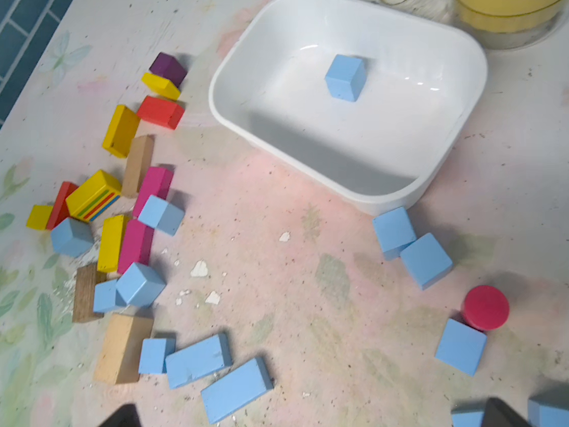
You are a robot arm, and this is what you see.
Which way does the red disc at (486, 304) travel if it's shoved inward, toward the photo's middle, right or left? Left.
To carry something from the red disc at (486, 304) over to the light blue cube at (346, 72), which direction in the camera image does the arm travel, left or right? Left.
